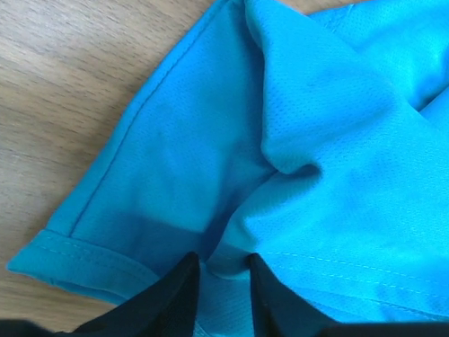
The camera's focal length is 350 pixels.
Tell me the along-axis distance from the gripper's tips to the teal cloth at (340,143). Answer in a sentence.
To be level with the teal cloth at (340,143), the gripper must still advance 0.021 m.
so is the teal cloth at (340,143) left of the tool tip or what
No.
